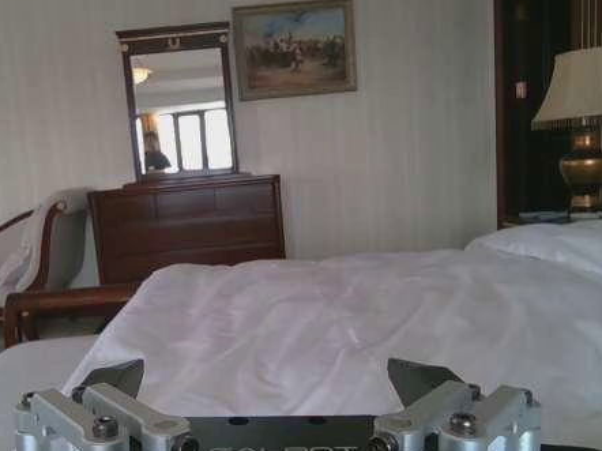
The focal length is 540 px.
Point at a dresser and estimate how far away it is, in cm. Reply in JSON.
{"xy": [218, 220], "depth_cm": 327.5}
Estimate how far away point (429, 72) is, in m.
3.651
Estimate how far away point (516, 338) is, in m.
0.877
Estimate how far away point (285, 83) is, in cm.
362.8
